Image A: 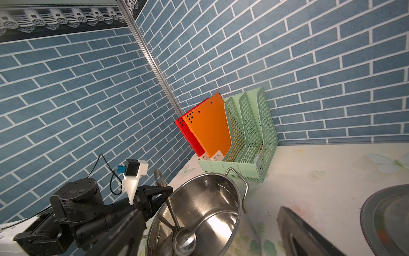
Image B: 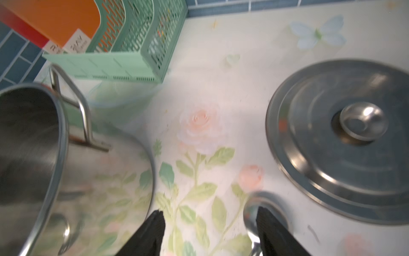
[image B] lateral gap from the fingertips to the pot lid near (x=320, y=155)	Right 18.0 cm
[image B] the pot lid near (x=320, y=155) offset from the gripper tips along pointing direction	12.8 cm
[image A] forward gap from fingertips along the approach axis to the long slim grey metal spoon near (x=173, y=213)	23.0 cm
